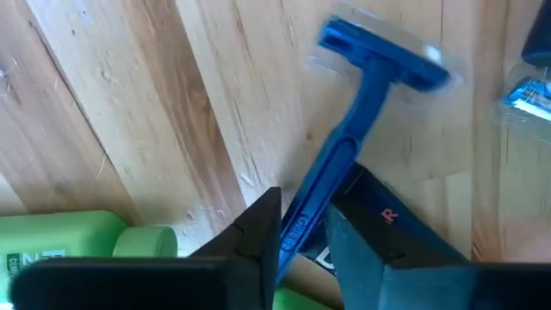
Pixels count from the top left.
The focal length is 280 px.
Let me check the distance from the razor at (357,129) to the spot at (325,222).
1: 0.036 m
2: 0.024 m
1
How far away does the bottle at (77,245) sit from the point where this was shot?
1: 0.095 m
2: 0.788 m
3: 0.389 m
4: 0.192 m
1
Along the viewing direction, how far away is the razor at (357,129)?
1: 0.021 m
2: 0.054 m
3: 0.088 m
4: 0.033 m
3
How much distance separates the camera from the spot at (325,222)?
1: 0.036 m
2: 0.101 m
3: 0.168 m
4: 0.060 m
2
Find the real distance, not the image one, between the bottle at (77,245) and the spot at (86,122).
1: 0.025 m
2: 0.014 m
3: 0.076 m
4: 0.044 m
4
